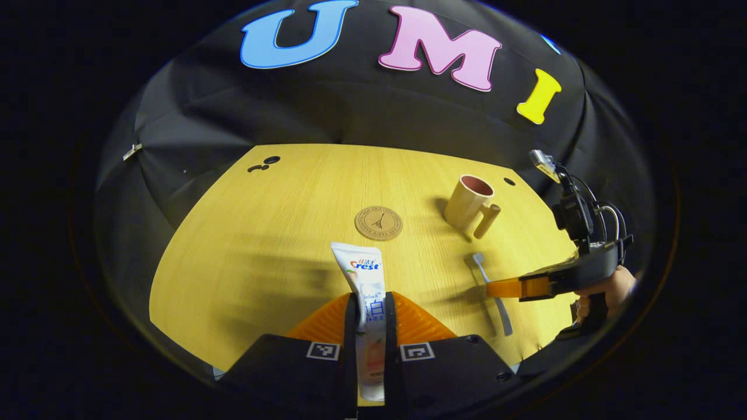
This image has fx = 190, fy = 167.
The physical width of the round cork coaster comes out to 92 mm.
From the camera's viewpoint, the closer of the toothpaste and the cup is the toothpaste.
